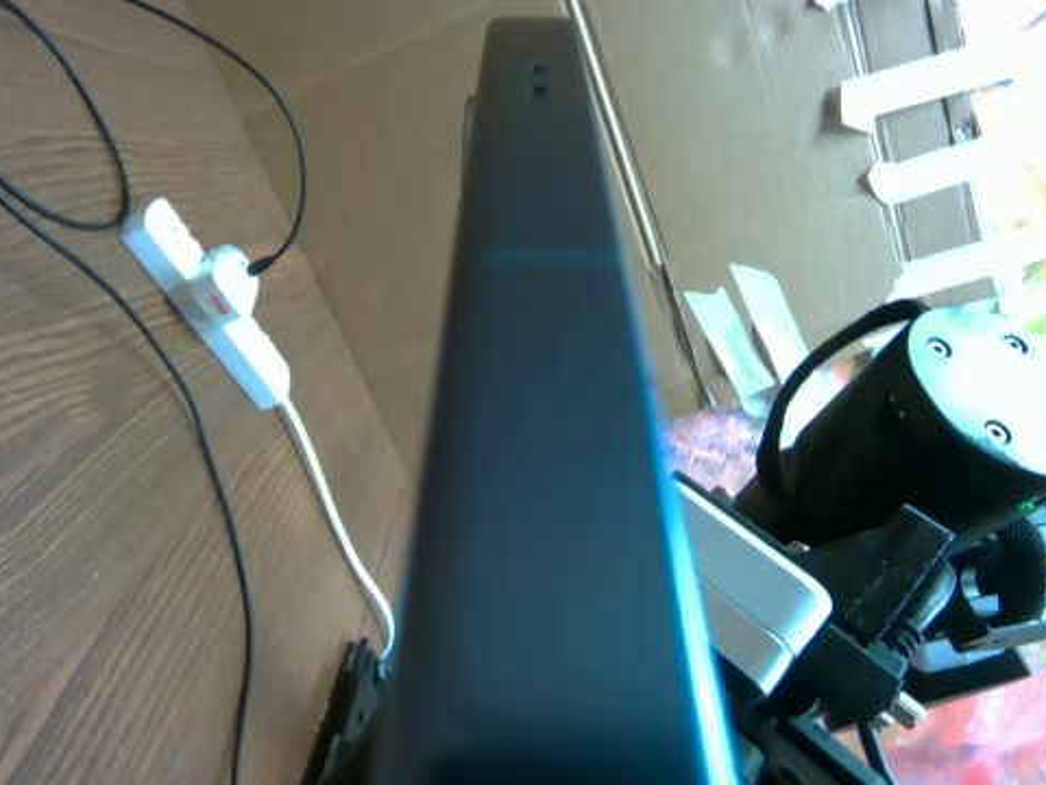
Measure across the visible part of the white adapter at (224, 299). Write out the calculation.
True span ≈ 19.9 cm
Opposite edges: (148, 206), (289, 378)
Apparent span = √((289 − 148)² + (378 − 206)²) = 222 px
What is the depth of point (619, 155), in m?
0.911
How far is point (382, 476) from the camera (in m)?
0.926
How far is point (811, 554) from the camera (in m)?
0.152
